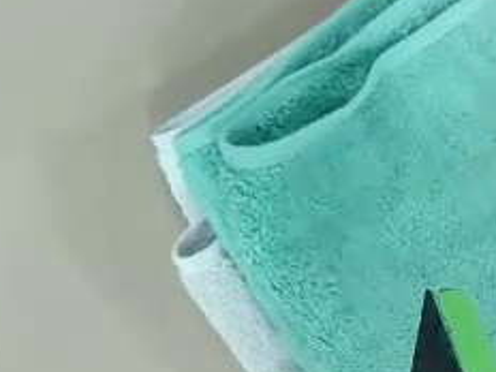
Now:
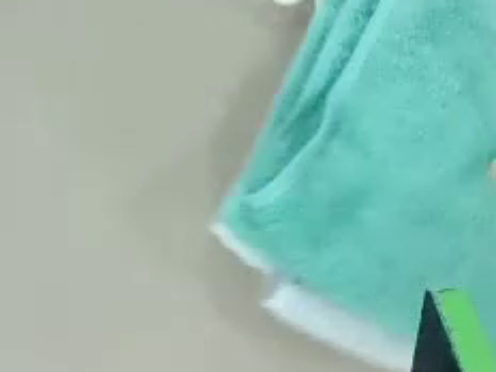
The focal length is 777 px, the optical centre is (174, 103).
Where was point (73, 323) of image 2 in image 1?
out of view
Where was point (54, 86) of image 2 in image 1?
out of view
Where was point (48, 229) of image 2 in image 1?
out of view
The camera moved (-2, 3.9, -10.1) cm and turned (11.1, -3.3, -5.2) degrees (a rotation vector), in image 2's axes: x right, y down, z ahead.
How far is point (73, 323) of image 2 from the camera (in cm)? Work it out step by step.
In image 1: out of view, so can't triangulate
Depth by eye ≈ 41.6 cm
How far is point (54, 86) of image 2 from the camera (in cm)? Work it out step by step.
In image 1: out of view, so can't triangulate
Depth by eye ≈ 43.3 cm
